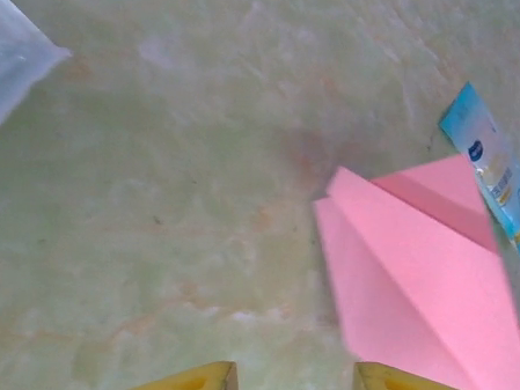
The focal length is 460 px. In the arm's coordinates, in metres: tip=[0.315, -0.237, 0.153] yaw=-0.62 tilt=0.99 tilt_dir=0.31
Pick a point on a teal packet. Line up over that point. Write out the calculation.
Teal packet: pixel (492, 168)
Spot straight below the gripper: (80, 333)
Gap right in the picture ≈ 0.364 m
Gap up in the picture ≈ 0.156 m
Picture right, in the arm's axes = (cos(yaw), sin(yaw)) = (cos(-0.62), sin(-0.62)) = (0.814, -0.581)
Picture up, in the arm's axes = (-sin(yaw), cos(yaw)) = (0.581, 0.814)
Move = gap right × picture right + gap up × picture up = 0.364 × (0.814, -0.581) + 0.156 × (0.581, 0.814) = (0.387, -0.084) m
Target = tip + move = (0.315, -0.237) + (0.387, -0.084) = (0.702, -0.321) m
Length of the move = √(0.387² + (-0.084)²) = 0.396 m
Lined up to begin with (within 0.02 m)? 0.396 ≥ 0.02, so no
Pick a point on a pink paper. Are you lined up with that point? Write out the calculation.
Pink paper: pixel (429, 272)
Spot straight below the gripper: (80, 333)
Gap right in the picture ≈ 0.151 m
Gap up in the picture ≈ 0.033 m
Picture right, in the arm's axes = (cos(yaw), sin(yaw)) = (cos(-0.62), sin(-0.62)) = (0.814, -0.581)
Picture up, in the arm's axes = (-sin(yaw), cos(yaw)) = (0.581, 0.814)
Move = gap right × picture right + gap up × picture up = 0.151 × (0.814, -0.581) + 0.033 × (0.581, 0.814) = (0.142, -0.061) m
Target = tip + move = (0.315, -0.237) + (0.142, -0.061) = (0.457, -0.298) m
Length of the move = √(0.142² + (-0.061)²) = 0.155 m
Lined up (within 0.02 m)? 0.155 ≥ 0.02, so no
